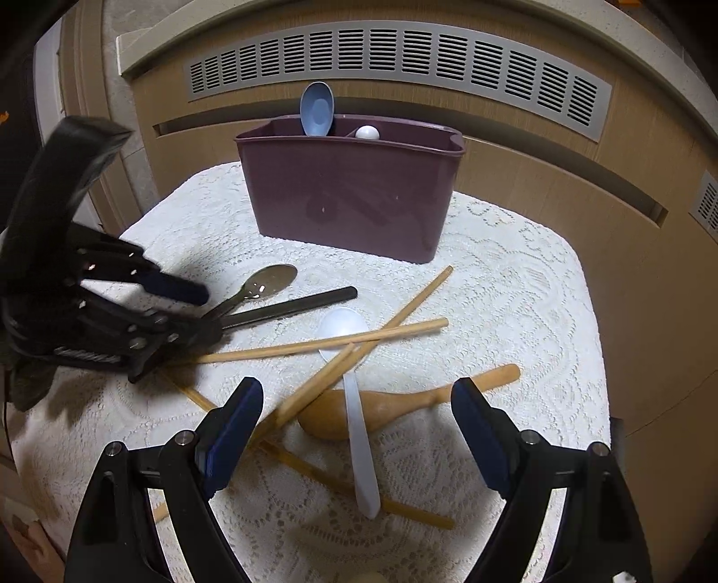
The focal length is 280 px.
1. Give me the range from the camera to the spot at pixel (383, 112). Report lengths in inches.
10.5 inches.
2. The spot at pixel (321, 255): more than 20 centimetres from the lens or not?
Yes.
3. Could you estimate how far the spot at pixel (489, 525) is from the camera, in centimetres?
10.3 centimetres.
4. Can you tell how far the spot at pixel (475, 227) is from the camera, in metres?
0.272 metres.
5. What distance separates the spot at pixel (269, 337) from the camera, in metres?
0.184 metres.
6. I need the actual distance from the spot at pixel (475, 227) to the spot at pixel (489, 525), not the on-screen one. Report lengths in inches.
10.7 inches.
